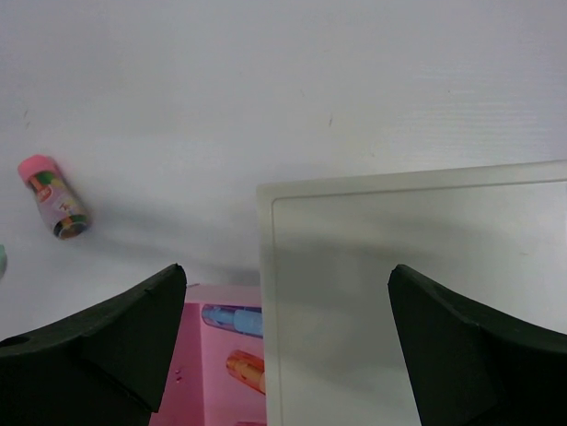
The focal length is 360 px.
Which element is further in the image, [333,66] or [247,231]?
[247,231]

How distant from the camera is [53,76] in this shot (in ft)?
1.734

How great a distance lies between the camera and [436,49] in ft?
1.102

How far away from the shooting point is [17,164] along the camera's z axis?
0.559 m

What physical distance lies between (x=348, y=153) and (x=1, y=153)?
1.795 feet

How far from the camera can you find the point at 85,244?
506mm

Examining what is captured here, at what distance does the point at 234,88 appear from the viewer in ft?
1.369

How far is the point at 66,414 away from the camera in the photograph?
7.0 cm

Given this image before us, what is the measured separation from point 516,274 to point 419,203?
0.196ft

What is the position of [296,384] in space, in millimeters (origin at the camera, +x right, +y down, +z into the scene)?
(8, 107, 223)

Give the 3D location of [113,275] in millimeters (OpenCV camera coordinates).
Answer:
(-227, 83, 486)

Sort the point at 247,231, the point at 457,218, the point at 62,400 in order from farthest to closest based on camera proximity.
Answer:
the point at 247,231 → the point at 457,218 → the point at 62,400

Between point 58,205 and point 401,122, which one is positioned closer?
point 401,122

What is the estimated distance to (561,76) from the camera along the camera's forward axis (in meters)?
0.299

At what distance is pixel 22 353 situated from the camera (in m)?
0.062

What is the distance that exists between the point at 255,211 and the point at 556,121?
0.967 ft

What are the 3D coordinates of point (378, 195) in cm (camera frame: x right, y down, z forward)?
(5.4, -1.0, 20.4)

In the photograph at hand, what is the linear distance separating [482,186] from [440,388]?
122 millimetres

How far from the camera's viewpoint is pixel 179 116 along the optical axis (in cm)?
44.6

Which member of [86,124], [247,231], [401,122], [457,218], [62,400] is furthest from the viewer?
[86,124]

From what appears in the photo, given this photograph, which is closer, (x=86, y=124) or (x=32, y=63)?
(x=86, y=124)

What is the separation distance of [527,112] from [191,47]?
0.365 meters

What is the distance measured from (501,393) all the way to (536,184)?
0.467ft
